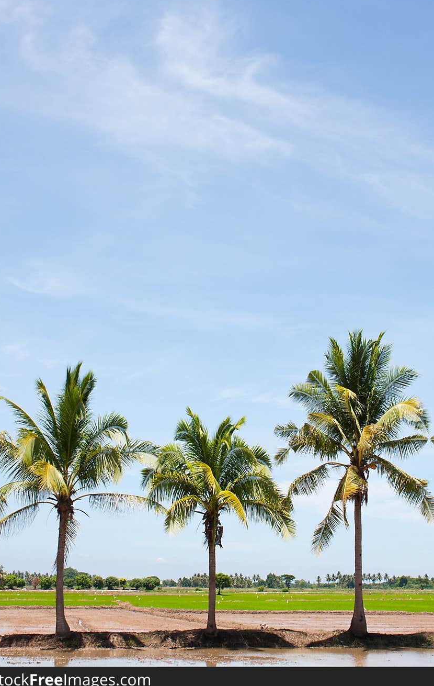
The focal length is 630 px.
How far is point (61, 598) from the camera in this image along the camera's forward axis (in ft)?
69.5

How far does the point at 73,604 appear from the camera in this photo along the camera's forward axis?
48.2 metres

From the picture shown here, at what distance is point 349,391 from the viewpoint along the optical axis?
2215cm

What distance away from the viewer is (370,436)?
21.3 metres

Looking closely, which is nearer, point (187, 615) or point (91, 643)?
point (91, 643)

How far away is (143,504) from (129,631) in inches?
286

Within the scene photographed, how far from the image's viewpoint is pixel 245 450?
2177cm

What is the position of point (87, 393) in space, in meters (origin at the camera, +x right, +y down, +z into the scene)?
(-4.69, 1.84, 22.97)

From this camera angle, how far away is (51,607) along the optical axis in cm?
4545

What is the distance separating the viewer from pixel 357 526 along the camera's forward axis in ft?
74.0

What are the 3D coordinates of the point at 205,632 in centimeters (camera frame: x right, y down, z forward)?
(-38, 989, 2165)

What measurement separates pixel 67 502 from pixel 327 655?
9663mm

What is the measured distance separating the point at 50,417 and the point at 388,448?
472 inches

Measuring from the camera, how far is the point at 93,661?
17387mm

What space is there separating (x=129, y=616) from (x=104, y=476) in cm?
1897

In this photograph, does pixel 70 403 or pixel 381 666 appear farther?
pixel 70 403

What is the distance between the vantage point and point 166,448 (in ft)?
74.3

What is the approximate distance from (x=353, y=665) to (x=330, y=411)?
906 cm

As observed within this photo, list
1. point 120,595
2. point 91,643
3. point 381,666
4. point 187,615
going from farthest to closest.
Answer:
point 120,595
point 187,615
point 91,643
point 381,666

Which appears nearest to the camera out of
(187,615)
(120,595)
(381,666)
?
(381,666)

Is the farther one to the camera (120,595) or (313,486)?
(120,595)

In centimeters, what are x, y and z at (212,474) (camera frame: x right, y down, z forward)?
(-15, 446, 2140)
